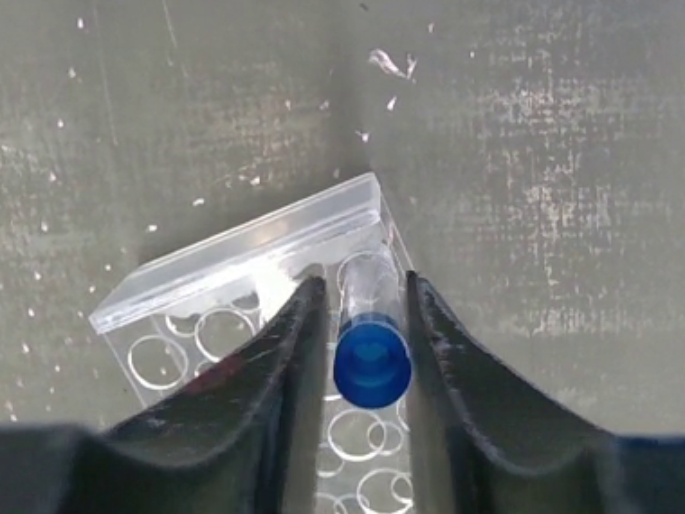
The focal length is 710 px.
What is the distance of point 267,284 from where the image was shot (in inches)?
7.59

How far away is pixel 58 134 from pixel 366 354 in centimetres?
12.7

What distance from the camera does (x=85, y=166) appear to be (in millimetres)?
201

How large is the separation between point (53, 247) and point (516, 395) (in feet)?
0.530

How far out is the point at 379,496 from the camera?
0.740ft

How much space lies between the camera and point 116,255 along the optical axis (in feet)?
0.683

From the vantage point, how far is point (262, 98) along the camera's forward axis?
0.192 meters

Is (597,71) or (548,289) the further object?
(548,289)

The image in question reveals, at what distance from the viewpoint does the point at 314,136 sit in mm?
194

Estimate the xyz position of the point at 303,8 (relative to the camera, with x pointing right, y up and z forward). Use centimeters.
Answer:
(-1.0, 6.6, 18.4)

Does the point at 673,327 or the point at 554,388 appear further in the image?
the point at 673,327

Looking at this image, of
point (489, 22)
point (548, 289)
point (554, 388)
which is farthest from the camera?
point (548, 289)

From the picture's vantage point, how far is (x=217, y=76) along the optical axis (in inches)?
7.51

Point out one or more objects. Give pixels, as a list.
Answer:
- thin clear blue-capped tube (370, 361)

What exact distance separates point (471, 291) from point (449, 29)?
0.245 feet

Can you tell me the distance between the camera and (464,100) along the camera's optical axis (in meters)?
0.189

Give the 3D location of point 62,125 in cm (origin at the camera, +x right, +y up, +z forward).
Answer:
(-7.8, 3.7, 19.7)

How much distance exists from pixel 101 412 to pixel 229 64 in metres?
0.114
